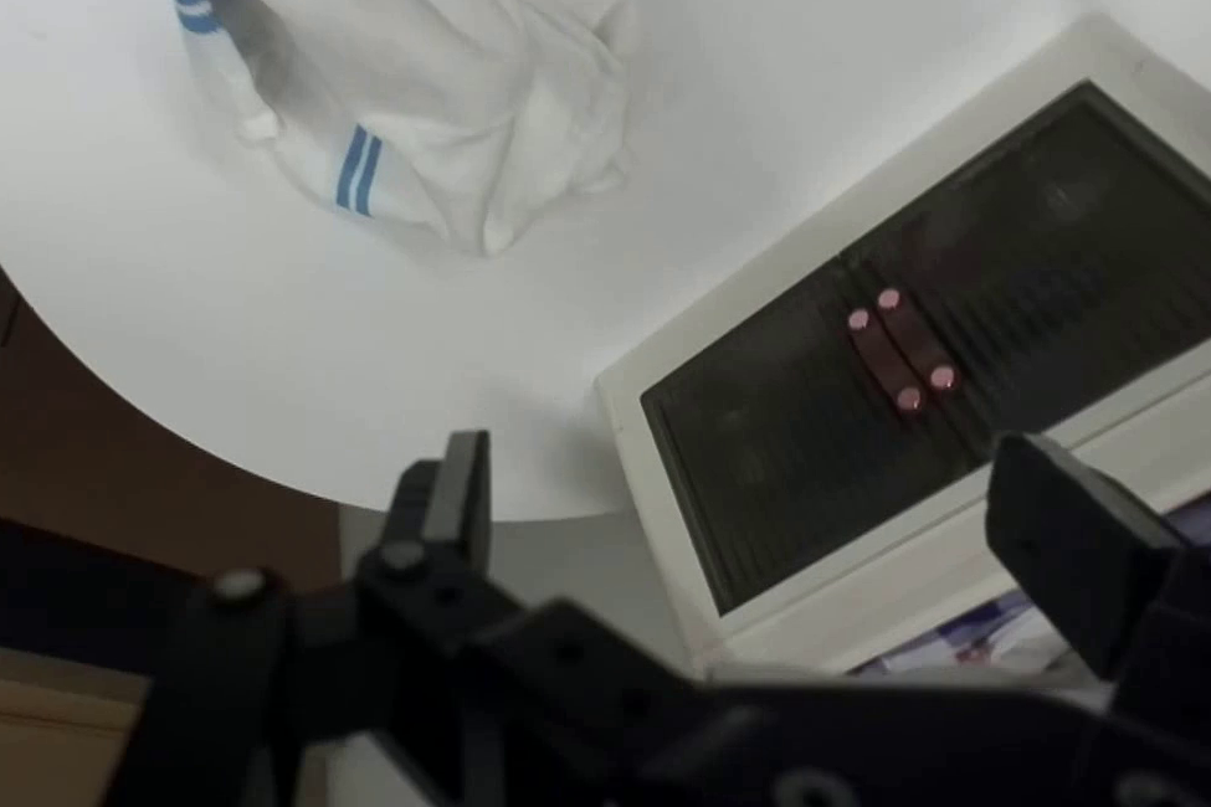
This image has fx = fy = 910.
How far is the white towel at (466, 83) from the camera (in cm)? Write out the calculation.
Actual size ≈ 22.4 cm
Edge pixels: (201, 83), (625, 83)
Size in the image = 625 - 201 = 424 px
Depth = focal length · actual size / size in the image = 910 · 22.4 / 424 = 48.1 cm
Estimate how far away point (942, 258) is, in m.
0.62
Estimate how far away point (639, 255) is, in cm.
71.8
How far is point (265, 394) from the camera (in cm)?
76.2
